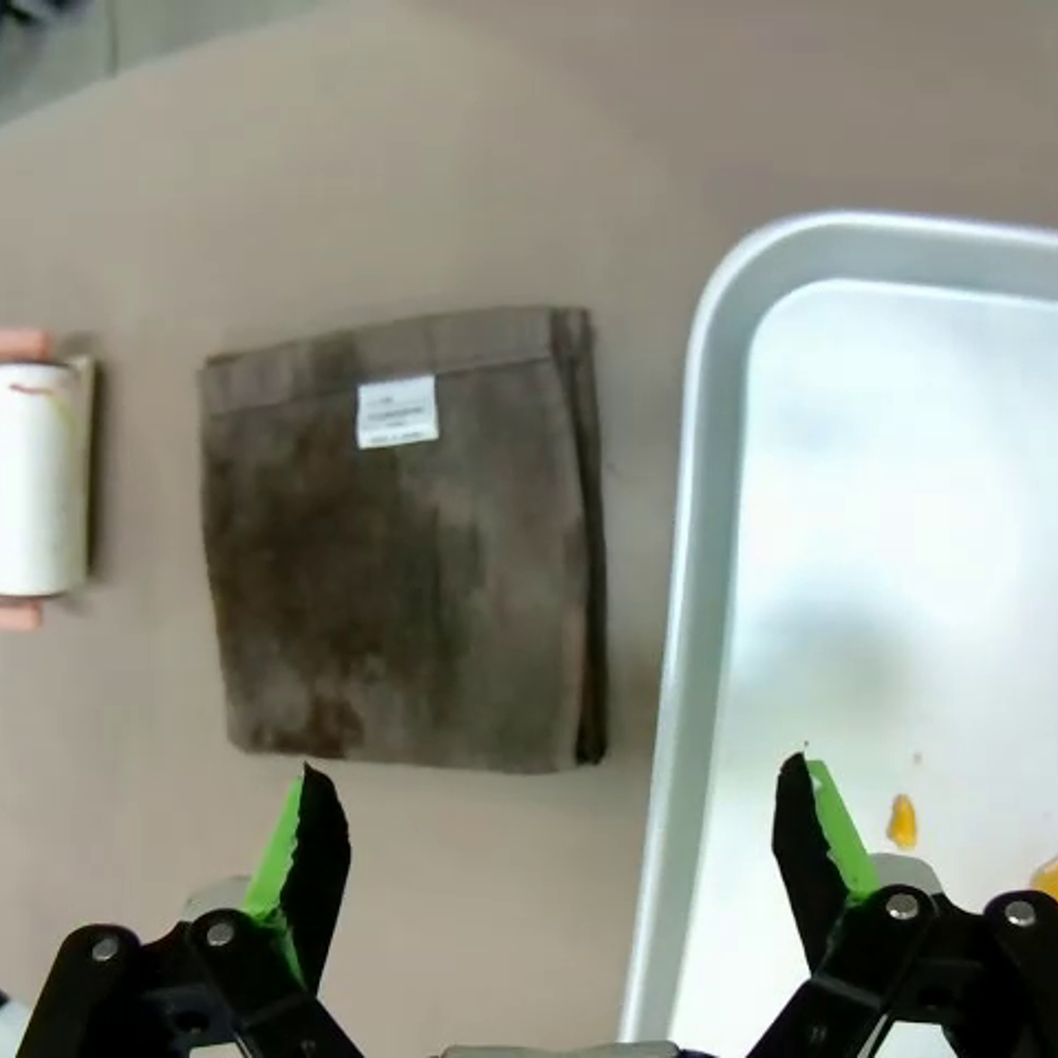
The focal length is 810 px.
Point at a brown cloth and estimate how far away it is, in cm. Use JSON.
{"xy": [406, 538], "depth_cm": 28.6}
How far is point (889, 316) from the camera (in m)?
0.237
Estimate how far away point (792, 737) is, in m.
0.254
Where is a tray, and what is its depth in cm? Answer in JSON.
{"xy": [924, 552], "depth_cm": 23.9}
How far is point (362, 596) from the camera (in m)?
0.294
